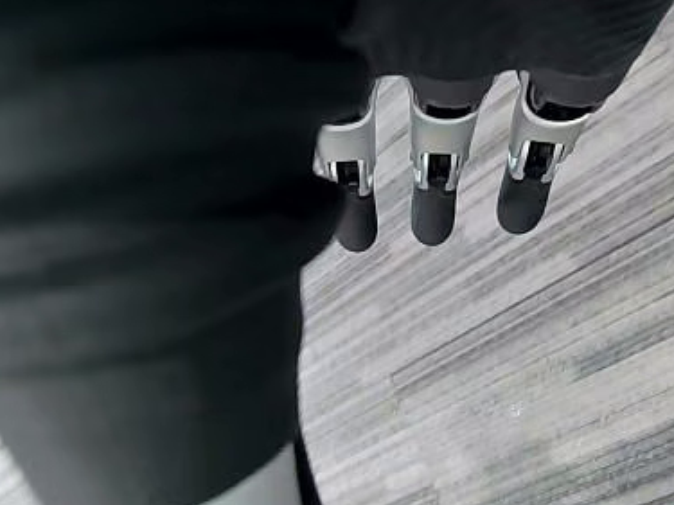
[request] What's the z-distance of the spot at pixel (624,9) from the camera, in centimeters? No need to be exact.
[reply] ~8 cm.
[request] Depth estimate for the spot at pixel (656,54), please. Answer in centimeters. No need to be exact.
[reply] ~57 cm.
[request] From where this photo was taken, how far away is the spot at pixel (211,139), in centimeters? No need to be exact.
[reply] ~5 cm.
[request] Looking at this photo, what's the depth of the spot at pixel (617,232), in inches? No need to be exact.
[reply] ~22 in.
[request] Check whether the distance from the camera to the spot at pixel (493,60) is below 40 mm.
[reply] No.
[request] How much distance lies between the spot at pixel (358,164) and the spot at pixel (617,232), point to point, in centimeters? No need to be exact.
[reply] ~51 cm.
